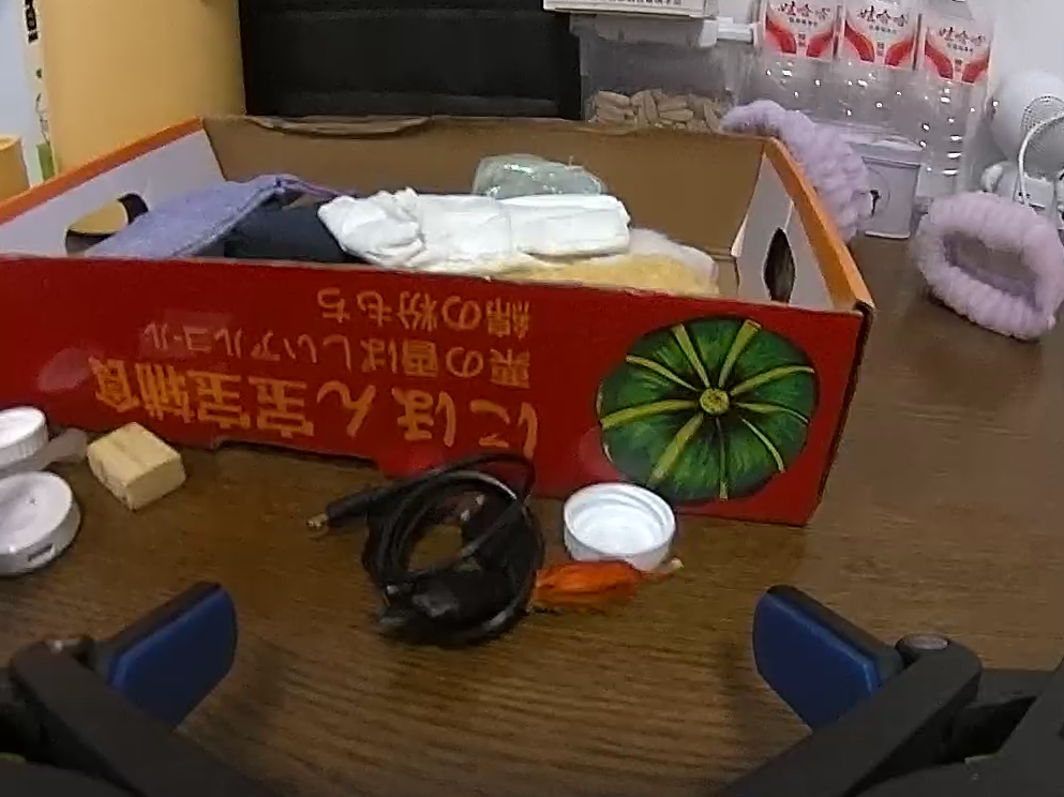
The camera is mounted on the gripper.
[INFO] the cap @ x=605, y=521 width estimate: 3 cm
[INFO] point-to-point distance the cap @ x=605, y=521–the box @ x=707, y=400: 4 cm
